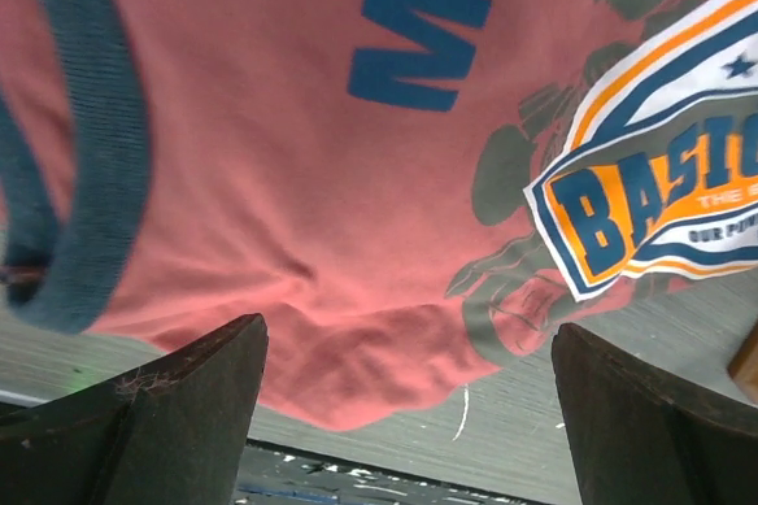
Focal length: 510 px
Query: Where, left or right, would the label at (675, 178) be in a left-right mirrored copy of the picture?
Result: Left.
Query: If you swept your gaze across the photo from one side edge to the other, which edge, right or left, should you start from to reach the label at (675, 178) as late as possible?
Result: Left.
